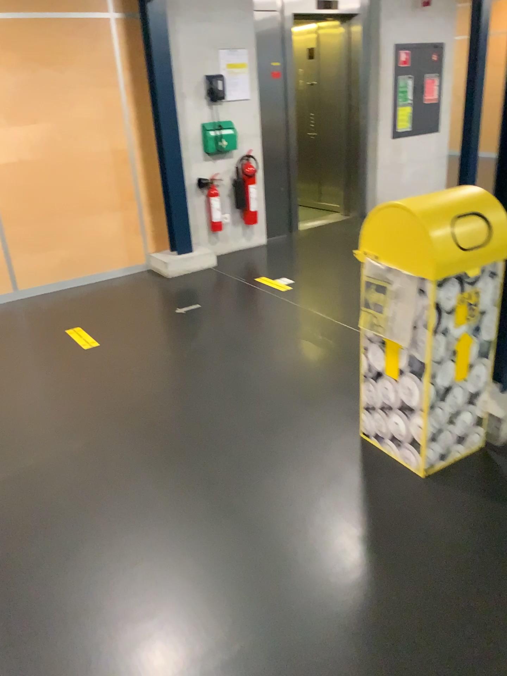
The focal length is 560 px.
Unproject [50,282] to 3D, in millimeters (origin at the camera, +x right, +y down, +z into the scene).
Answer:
(-1706, -405, 4727)

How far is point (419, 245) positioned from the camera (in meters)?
1.93

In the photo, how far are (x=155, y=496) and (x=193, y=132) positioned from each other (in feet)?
11.9

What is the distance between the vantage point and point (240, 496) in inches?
86.2

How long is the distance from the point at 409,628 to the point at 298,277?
326 cm

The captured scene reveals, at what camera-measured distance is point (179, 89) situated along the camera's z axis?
478 cm

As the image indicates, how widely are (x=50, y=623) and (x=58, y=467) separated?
0.83 metres

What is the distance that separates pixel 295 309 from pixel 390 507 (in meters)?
2.07

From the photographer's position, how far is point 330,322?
3.72m

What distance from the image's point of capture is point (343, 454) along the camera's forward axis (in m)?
2.41

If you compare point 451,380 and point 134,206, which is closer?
point 451,380

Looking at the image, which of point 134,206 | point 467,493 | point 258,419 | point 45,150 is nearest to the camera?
point 467,493

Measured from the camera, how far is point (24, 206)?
443 centimetres

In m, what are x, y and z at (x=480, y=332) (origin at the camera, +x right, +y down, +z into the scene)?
(0.88, 0.01, 2.15)

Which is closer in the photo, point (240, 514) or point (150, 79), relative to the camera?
point (240, 514)

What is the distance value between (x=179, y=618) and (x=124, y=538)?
0.42 m

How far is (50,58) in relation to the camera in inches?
166

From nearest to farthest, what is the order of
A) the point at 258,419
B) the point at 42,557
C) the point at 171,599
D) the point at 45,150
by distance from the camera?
the point at 171,599, the point at 42,557, the point at 258,419, the point at 45,150

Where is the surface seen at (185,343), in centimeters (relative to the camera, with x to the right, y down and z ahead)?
(-43, 8, 358)

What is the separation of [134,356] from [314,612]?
6.90ft

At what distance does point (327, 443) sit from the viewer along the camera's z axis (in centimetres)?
249

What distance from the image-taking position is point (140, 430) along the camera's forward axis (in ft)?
8.81

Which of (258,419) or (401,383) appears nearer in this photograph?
(401,383)
